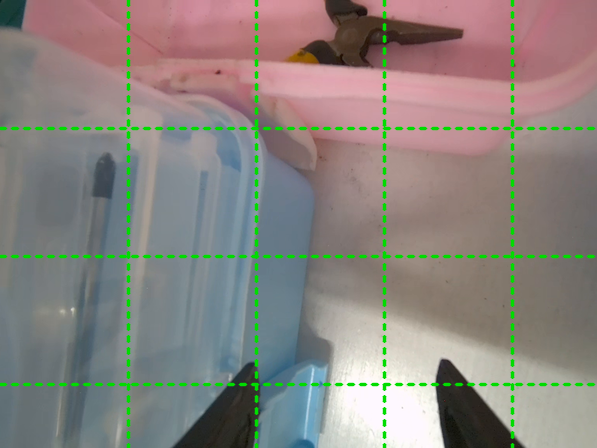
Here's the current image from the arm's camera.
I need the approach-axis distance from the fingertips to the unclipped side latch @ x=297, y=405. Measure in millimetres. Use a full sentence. Measured along the approach axis, the fingertips are short of the unclipped side latch @ x=297, y=405 by 24 millimeters.
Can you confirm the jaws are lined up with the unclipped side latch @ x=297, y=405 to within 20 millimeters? No.
